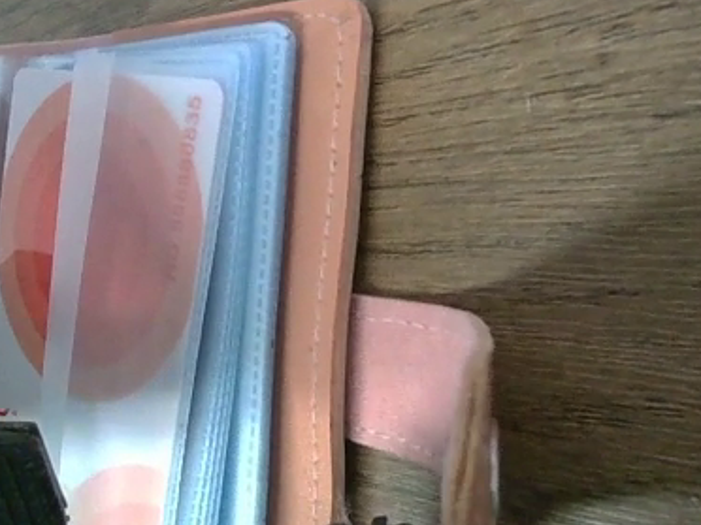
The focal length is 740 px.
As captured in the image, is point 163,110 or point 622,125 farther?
point 163,110

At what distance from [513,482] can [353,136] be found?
0.164ft

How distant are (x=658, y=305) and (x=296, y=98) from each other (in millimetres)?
54

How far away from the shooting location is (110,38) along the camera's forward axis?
13.7cm

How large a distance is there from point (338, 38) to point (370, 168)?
1.8cm

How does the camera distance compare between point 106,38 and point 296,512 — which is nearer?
point 296,512

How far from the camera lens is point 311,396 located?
101 mm

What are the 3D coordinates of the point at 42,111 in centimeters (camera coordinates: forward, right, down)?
(12.8, -5.3, -2.6)

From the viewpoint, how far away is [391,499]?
0.10 meters

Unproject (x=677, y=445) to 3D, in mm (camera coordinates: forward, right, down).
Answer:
(80, 36, 20)

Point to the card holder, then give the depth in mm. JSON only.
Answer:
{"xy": [325, 228], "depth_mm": 100}

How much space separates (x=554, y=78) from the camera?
0.09m

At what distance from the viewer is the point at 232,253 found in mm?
102

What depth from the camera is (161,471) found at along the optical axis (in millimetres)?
108

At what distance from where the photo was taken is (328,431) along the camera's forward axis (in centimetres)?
10.0

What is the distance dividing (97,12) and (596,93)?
101 mm

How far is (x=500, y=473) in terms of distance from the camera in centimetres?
9.3
